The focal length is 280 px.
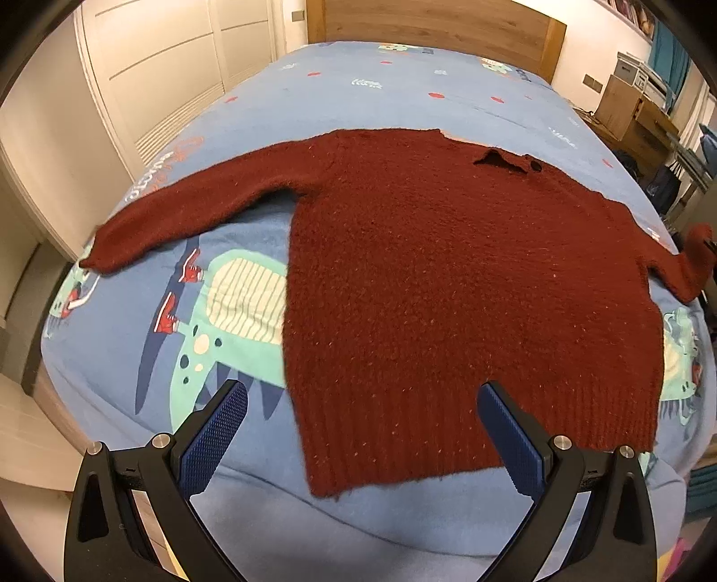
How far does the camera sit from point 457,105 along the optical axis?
0.501m

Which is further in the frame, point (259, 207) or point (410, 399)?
point (259, 207)

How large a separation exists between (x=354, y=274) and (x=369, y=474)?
16.9 centimetres

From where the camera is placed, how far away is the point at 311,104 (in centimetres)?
48.6

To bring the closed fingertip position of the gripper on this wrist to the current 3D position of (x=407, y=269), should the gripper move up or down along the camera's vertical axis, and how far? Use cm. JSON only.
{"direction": "up", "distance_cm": 6.2}

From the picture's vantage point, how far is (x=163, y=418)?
7.76 inches

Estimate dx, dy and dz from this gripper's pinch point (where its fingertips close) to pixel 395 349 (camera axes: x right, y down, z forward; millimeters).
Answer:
(29, 5, 86)

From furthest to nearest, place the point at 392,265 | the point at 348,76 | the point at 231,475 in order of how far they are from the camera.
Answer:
the point at 348,76, the point at 392,265, the point at 231,475

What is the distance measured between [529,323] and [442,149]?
0.908 ft

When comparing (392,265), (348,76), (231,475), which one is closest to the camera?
(231,475)

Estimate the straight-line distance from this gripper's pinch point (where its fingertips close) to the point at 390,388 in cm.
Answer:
8.3

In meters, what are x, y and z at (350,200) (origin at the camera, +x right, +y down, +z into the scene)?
(-0.009, -0.108, 0.289)

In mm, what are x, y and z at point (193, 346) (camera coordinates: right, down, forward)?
(-161, 45, 231)

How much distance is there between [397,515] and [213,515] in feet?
0.502

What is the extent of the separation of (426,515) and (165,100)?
1.322 meters

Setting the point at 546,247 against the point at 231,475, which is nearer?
the point at 231,475

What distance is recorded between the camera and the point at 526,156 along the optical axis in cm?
35.0

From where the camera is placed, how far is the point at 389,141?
35.5cm

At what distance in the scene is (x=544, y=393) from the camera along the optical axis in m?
0.189

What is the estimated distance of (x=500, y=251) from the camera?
0.848 feet

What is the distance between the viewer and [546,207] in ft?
0.972

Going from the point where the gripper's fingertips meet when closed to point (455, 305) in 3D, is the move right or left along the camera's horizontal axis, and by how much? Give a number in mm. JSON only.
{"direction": "right", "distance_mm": 84}

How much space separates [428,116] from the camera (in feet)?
1.481

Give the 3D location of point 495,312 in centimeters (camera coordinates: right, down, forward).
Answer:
(12.2, 1.1, 22.7)

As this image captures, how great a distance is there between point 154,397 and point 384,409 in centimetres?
22.3

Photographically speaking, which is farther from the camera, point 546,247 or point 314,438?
point 546,247

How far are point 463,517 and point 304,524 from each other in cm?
12.8
